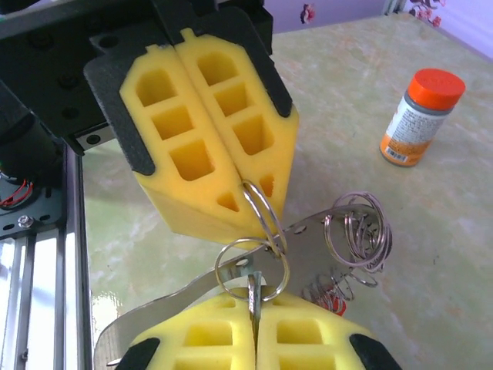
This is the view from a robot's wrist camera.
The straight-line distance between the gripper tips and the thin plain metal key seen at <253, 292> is 12 millimeters.
